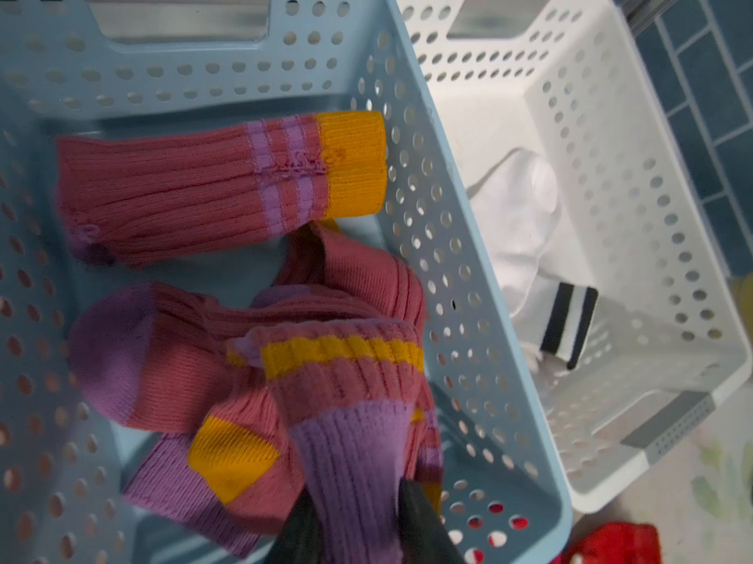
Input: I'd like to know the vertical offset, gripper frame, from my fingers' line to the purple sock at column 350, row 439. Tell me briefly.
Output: 1.8 cm up in the wrist view.
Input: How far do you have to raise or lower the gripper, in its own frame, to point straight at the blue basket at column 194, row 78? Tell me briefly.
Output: Go 11.2 cm up.
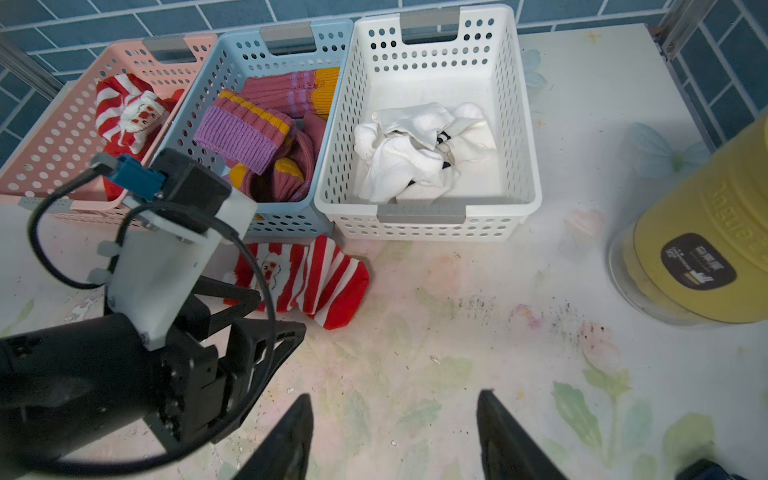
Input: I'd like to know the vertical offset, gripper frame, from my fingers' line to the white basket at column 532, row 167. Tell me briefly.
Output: 3.9 cm up in the wrist view.
